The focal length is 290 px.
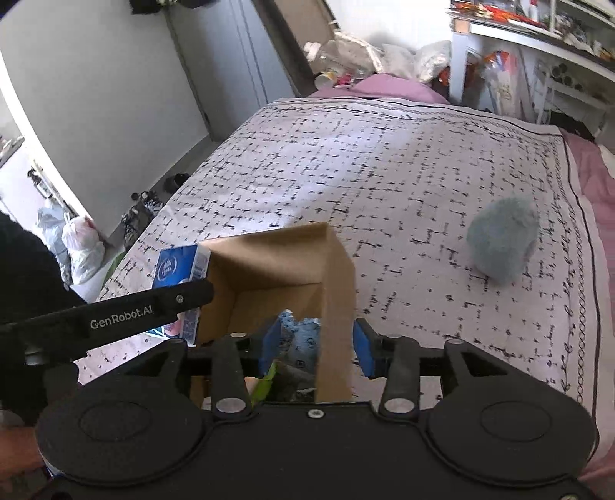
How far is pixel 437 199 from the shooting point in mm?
372

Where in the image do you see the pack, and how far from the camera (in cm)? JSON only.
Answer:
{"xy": [179, 265], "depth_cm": 19.3}

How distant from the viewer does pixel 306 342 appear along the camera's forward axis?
26.8 centimetres

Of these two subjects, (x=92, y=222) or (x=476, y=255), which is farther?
(x=92, y=222)

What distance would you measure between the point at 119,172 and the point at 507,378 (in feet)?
5.129

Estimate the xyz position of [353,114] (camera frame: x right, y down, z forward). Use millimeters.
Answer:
(82, -306, 576)

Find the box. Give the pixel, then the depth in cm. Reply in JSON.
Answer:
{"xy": [292, 262], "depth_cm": 29.7}

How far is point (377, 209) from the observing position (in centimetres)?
38.3

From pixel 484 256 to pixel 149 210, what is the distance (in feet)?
4.498

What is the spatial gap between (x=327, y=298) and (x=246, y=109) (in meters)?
1.493

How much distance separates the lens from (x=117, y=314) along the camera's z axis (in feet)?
0.332

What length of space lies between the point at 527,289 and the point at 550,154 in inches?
13.91

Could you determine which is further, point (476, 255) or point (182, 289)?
point (476, 255)

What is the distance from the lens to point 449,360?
0.075 meters

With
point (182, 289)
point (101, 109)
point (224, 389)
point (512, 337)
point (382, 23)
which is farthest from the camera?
point (101, 109)

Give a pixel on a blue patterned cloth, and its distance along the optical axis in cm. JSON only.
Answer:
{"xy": [304, 339], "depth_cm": 27.1}

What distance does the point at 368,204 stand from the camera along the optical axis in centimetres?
39.4

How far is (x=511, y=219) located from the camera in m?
0.232

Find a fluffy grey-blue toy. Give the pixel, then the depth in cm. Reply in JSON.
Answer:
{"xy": [504, 240], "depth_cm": 23.8}

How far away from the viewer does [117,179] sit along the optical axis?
45.11 inches

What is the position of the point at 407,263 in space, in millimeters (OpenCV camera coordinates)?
(106, 11, 322)
